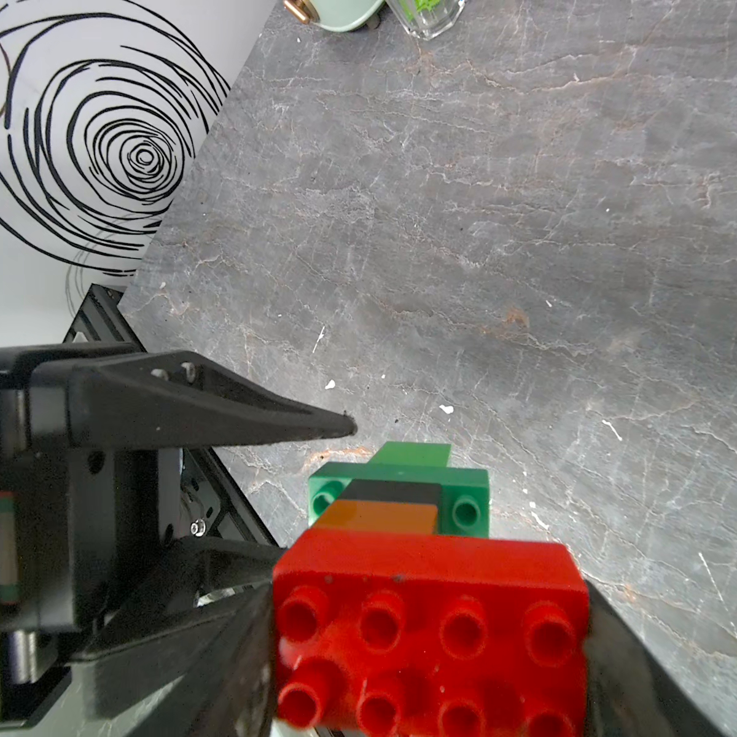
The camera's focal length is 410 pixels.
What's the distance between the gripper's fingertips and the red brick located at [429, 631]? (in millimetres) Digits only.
25
